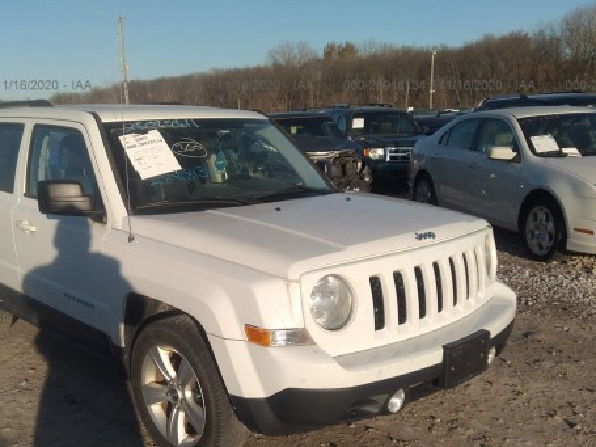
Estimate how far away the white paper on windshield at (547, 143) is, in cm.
750.4
